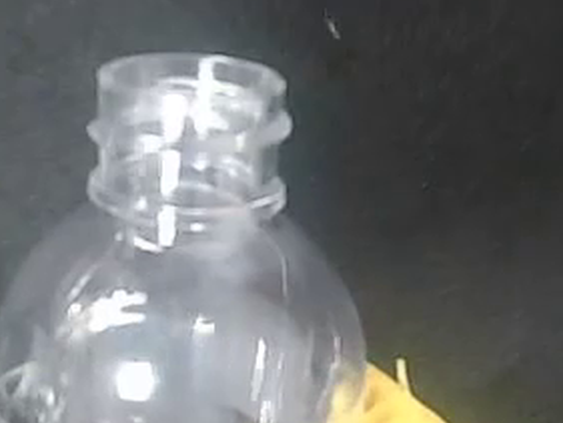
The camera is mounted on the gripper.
depth of pixel (x=411, y=271): 15.9 cm.
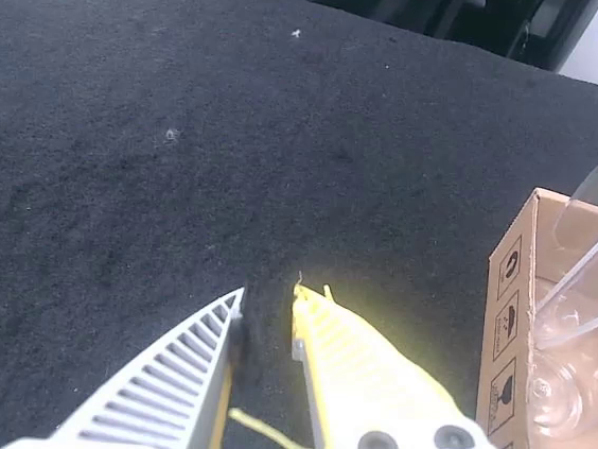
depth of pixel (x=279, y=57): 33.2 cm.
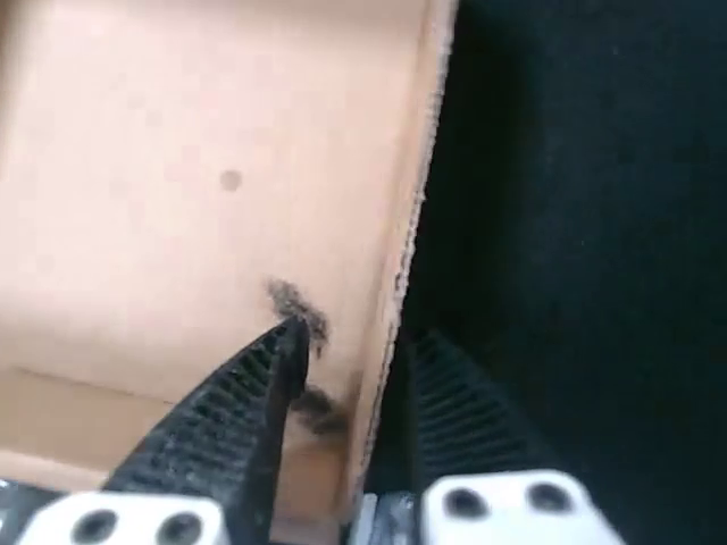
depth of pixel (x=498, y=184): 14.6 cm.
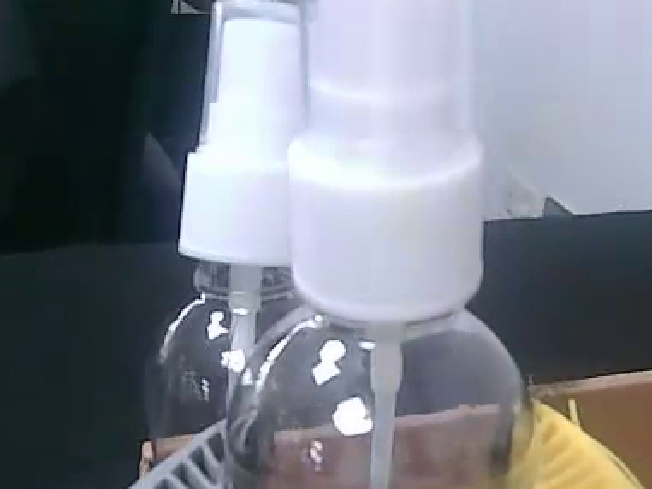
depth of pixel (x=146, y=300): 36.5 cm.
